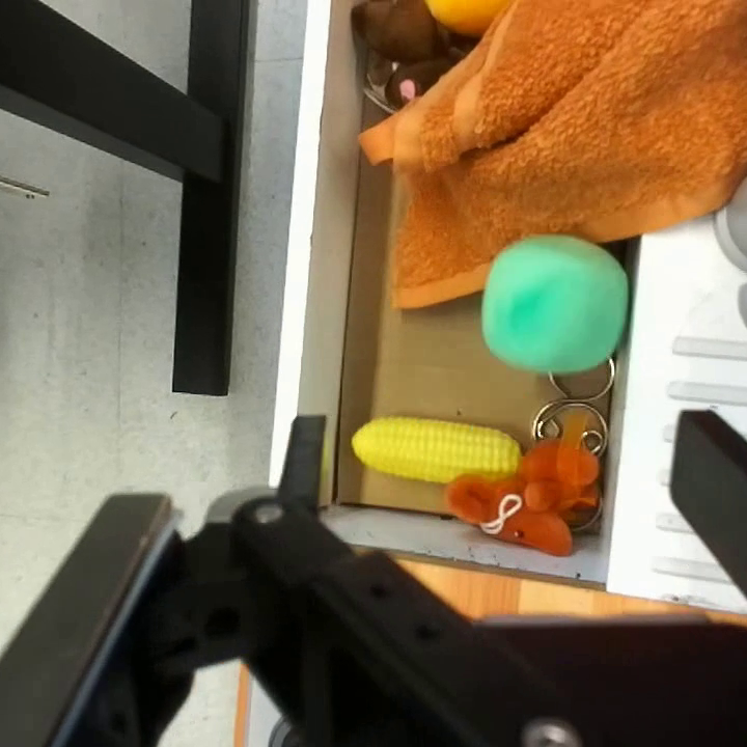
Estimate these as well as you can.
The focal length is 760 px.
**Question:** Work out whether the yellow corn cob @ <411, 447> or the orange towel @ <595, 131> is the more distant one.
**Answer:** The yellow corn cob.

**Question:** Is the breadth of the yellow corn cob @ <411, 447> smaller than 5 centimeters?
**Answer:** yes

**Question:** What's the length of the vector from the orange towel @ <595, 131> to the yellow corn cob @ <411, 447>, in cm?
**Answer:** roughly 18.1 centimeters

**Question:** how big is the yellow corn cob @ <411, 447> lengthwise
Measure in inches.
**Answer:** Somewhere around 3.4 inches.

